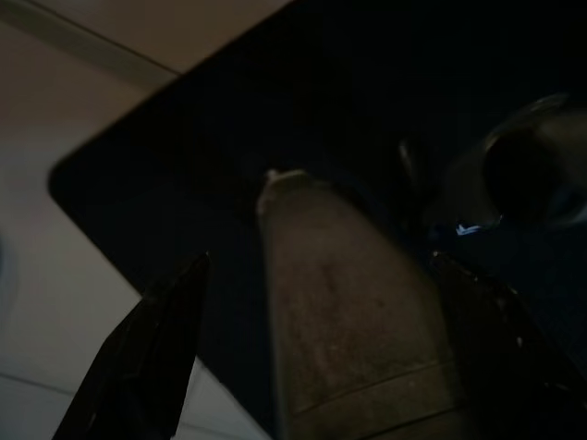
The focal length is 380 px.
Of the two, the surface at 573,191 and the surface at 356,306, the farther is the surface at 573,191.
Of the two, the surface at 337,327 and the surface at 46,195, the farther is the surface at 46,195.
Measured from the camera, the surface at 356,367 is 9.9 centimetres away.
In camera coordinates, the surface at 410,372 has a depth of 9.4 centimetres.
